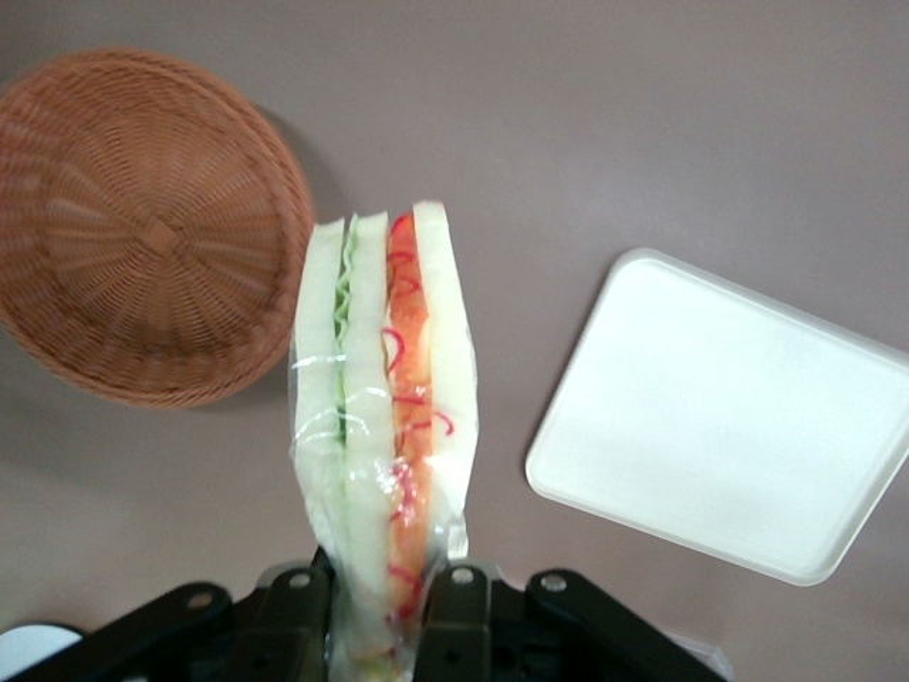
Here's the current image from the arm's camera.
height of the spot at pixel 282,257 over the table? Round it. about 0.02 m
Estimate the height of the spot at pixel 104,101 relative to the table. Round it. about 0.03 m
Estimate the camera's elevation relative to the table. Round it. about 0.53 m
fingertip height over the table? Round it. about 0.38 m
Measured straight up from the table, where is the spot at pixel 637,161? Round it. about 0.00 m
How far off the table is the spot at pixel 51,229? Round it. about 0.02 m
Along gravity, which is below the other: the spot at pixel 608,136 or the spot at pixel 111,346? the spot at pixel 608,136
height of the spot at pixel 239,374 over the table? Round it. about 0.05 m
